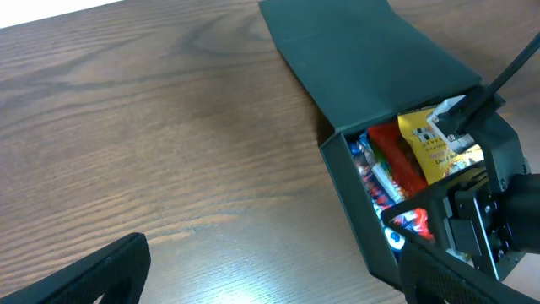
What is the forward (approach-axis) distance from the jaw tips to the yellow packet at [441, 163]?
20.5cm
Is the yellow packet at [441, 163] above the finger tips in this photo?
yes
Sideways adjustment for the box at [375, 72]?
13.3cm to the right
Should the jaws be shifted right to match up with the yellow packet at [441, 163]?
yes
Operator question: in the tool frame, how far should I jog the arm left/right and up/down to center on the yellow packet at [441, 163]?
19.6cm to the right and 7.7cm down
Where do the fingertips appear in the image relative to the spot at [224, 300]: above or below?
above
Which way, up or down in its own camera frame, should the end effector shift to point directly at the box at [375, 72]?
up
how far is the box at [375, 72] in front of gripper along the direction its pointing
29.0cm
